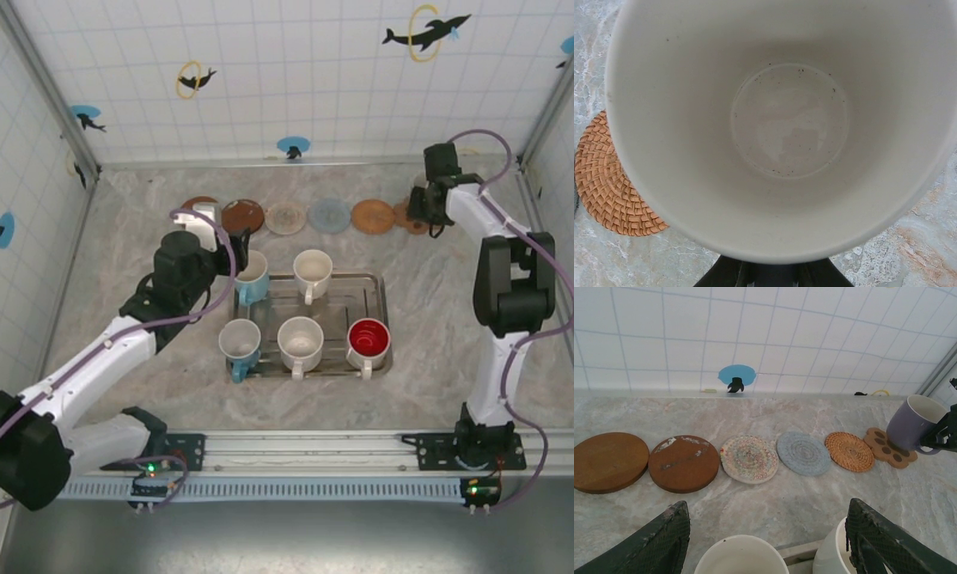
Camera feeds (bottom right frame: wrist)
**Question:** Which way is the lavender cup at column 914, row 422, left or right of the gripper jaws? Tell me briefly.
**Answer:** The lavender cup at column 914, row 422? right.

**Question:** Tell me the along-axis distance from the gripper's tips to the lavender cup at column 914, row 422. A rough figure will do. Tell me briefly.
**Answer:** It's 33 cm.

